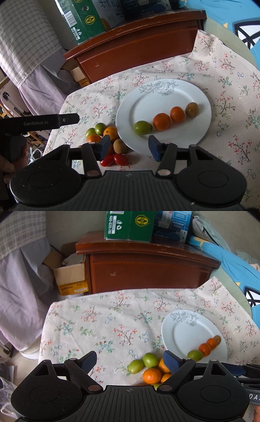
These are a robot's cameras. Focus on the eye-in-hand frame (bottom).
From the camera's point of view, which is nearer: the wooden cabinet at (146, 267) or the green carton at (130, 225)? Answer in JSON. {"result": "green carton"}
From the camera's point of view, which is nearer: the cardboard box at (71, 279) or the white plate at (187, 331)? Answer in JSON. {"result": "white plate"}
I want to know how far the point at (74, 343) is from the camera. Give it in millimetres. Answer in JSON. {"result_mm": 245}
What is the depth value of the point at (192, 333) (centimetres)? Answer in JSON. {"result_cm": 29.1}
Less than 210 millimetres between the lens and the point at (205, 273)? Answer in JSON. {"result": false}
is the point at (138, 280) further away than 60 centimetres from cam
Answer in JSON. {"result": false}
